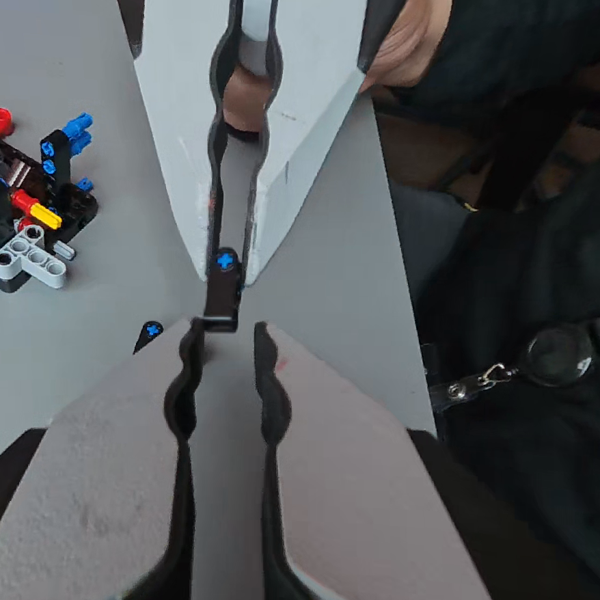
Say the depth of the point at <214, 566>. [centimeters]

Around 16.3 cm

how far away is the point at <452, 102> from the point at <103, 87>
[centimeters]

Around 19.5 cm

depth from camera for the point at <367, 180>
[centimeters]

Around 30.1 cm

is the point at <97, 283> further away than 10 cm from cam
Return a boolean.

True

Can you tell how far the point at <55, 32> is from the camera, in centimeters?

Around 29.7 cm

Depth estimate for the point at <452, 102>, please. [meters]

Around 0.349 m

